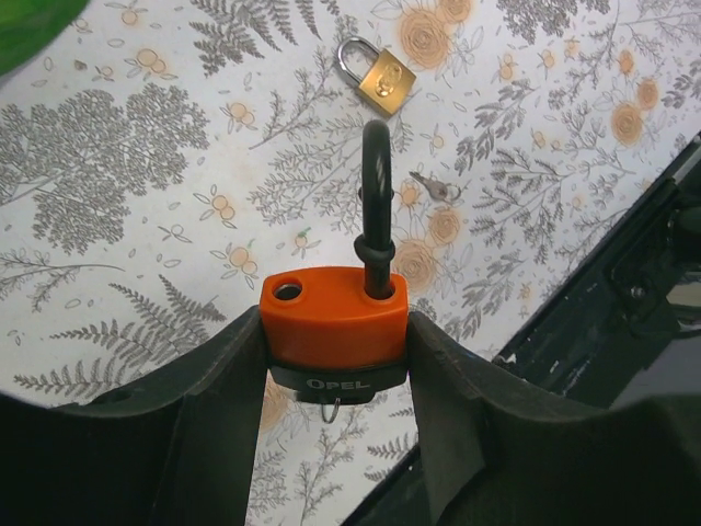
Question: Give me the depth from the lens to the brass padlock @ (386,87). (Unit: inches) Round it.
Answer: The depth is 12 inches.

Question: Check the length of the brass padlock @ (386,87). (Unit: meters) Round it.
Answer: Somewhere around 0.06 meters.

